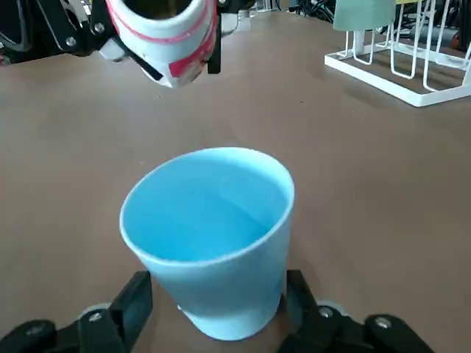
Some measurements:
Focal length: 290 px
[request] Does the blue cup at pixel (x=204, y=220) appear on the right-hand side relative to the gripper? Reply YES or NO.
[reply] NO.
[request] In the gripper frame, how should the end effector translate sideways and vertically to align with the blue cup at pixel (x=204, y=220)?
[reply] 10 mm to the left; 28 mm up.
